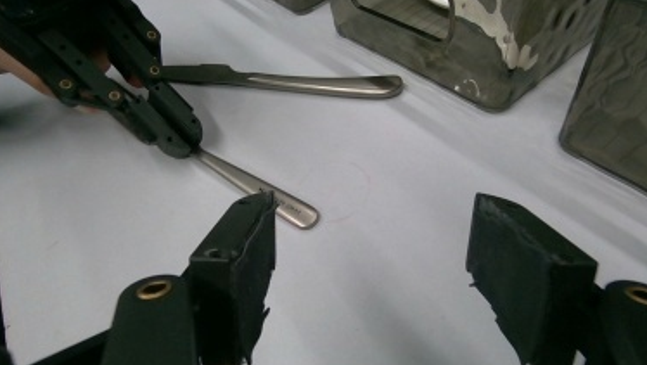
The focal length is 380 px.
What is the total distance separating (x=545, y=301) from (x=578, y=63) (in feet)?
0.657

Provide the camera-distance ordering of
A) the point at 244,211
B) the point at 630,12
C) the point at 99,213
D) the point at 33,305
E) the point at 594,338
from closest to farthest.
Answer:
1. the point at 594,338
2. the point at 244,211
3. the point at 630,12
4. the point at 33,305
5. the point at 99,213

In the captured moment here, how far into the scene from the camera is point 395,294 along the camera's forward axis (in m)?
0.154

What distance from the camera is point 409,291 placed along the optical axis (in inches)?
6.04

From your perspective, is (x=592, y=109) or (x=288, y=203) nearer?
(x=592, y=109)

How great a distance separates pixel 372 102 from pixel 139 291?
18.8 cm

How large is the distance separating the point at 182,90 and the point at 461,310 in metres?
0.244

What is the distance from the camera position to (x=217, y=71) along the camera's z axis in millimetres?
286

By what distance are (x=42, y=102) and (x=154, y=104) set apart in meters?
0.167

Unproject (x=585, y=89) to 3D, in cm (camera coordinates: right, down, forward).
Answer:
(10.9, -3.9, 15.2)

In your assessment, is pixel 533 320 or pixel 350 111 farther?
pixel 350 111

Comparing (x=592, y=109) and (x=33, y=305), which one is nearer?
(x=592, y=109)

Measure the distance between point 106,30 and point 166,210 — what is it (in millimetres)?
110

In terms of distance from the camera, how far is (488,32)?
0.576 feet

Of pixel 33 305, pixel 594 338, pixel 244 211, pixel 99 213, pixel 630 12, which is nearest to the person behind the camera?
pixel 594 338

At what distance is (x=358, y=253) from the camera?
169 mm

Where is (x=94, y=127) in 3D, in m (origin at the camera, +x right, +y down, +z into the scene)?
(-0.170, -0.041, 0.284)

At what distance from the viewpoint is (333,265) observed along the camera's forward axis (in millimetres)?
169

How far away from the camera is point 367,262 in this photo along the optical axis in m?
0.166

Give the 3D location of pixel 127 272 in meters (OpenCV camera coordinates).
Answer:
(-0.100, 0.046, 0.194)

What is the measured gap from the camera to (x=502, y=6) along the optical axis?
16.4 cm

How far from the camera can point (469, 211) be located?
0.556 feet

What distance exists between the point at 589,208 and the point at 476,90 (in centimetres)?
8.2
